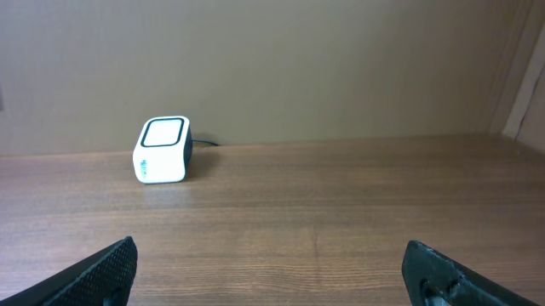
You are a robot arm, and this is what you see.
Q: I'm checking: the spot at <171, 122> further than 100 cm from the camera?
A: no
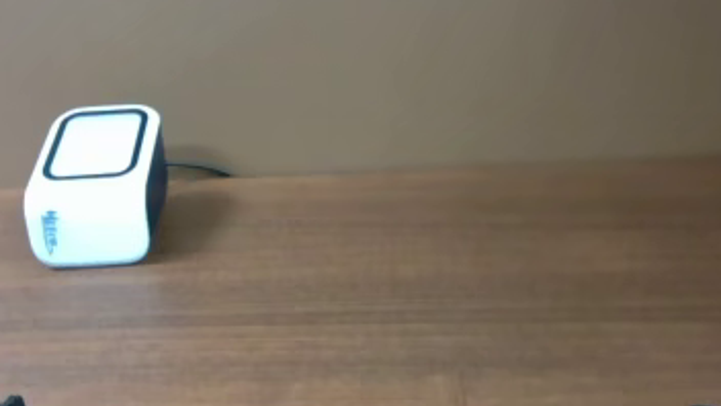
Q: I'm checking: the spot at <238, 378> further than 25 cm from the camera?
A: yes
